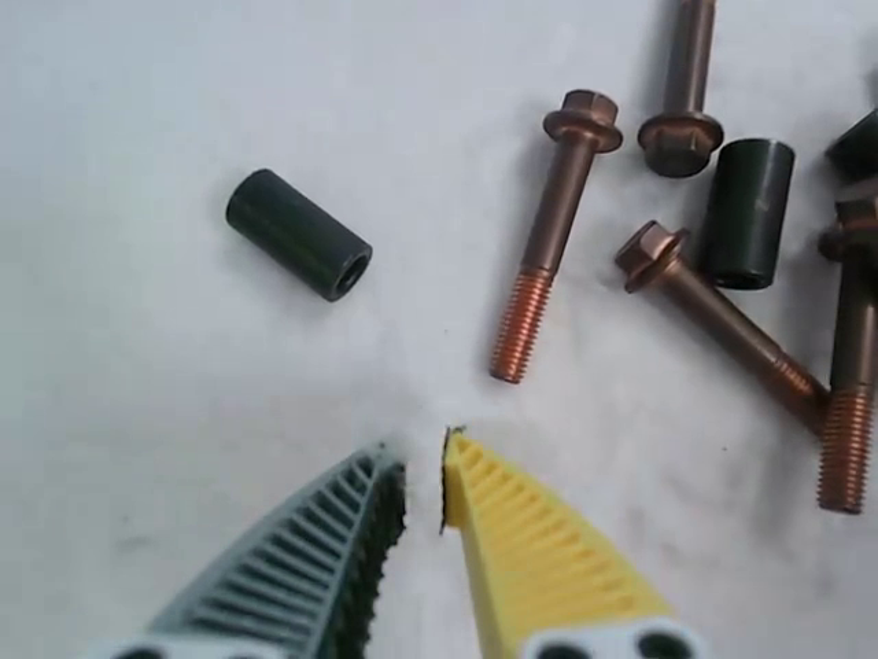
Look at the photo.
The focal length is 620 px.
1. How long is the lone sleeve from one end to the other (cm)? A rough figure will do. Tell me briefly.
I'd say 4 centimeters.
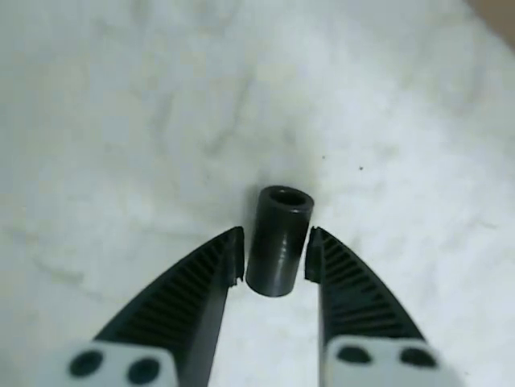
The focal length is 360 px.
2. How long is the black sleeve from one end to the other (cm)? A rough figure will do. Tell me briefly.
I'd say 4 centimeters.
